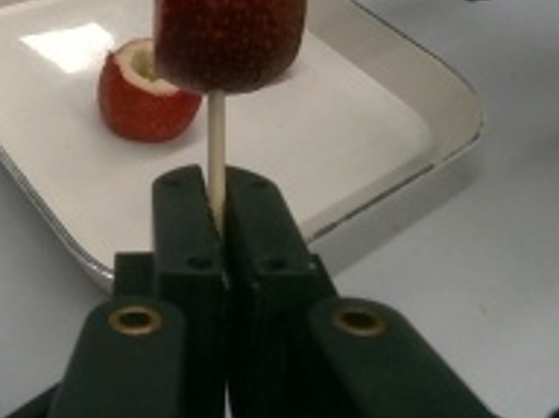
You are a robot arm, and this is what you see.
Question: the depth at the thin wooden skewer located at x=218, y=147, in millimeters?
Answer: 91

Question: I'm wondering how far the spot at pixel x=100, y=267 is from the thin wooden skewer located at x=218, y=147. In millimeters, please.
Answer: 58

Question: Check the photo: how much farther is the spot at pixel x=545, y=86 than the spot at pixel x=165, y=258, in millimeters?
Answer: 200

